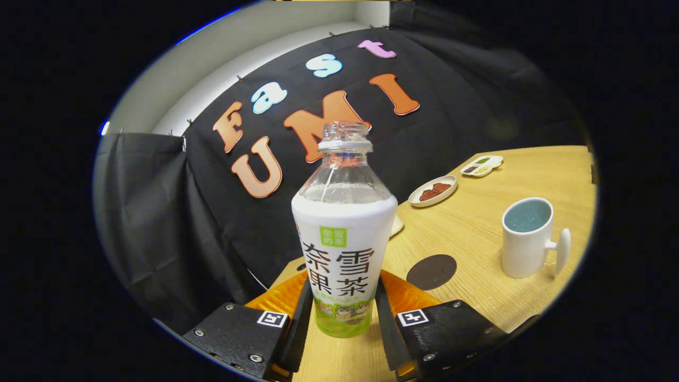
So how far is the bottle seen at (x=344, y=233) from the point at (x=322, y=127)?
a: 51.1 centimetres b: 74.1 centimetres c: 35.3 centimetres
b
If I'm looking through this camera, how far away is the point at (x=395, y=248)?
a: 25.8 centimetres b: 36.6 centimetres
b
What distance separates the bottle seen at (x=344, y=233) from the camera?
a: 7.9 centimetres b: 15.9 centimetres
a
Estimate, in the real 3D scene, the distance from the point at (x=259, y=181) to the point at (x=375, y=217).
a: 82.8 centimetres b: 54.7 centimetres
a
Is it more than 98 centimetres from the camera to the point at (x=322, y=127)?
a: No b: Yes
a
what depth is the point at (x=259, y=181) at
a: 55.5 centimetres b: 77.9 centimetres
b
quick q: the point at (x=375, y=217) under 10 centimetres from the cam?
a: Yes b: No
a
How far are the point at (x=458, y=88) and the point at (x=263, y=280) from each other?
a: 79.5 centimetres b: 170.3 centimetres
b
